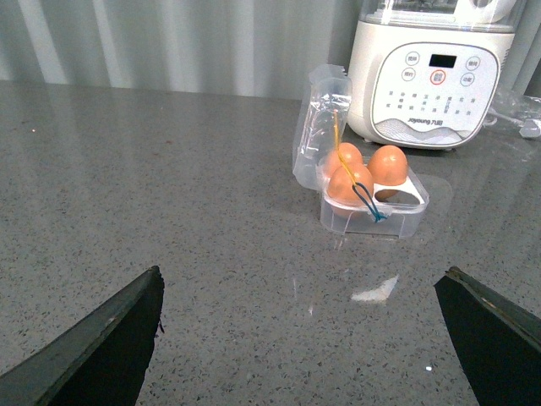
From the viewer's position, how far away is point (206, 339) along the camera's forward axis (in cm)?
22.0

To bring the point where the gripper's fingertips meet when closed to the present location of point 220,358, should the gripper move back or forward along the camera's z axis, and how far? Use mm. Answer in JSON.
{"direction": "forward", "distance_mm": 107}

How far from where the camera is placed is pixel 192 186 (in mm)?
391

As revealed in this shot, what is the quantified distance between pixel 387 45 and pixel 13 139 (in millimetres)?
540

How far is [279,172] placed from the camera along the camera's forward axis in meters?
0.431

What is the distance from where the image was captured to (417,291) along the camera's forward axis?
10.46 inches

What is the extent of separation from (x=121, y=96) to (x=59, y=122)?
180 millimetres

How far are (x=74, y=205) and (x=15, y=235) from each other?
60 millimetres

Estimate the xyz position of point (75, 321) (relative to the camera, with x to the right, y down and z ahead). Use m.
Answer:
(-0.132, 0.077, 0.226)

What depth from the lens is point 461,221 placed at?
35.7cm

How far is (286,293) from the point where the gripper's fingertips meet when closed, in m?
0.161

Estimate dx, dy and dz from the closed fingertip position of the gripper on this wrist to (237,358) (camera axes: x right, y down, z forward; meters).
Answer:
(-0.030, 0.072, 0.108)

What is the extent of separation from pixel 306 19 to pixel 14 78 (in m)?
0.675

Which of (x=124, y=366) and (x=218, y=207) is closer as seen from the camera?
(x=124, y=366)

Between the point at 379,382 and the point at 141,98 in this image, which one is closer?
the point at 379,382

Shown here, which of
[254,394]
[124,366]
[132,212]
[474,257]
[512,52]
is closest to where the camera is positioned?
[124,366]

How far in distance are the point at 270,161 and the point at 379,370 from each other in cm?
30.9

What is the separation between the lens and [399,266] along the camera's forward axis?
0.948 feet

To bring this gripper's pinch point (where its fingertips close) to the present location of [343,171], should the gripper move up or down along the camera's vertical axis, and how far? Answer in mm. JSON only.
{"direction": "up", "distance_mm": 55}

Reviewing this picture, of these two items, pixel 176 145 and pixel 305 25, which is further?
pixel 305 25

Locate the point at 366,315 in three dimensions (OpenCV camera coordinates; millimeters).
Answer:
(69, 77, 243)

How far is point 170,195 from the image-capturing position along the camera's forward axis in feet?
1.216

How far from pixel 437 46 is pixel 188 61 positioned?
50.5 cm

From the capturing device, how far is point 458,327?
91mm

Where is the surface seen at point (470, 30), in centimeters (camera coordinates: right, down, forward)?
(25.0, -22.2, 41.7)

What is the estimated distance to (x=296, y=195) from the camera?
0.382 meters

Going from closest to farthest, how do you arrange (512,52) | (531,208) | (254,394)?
1. (254,394)
2. (531,208)
3. (512,52)
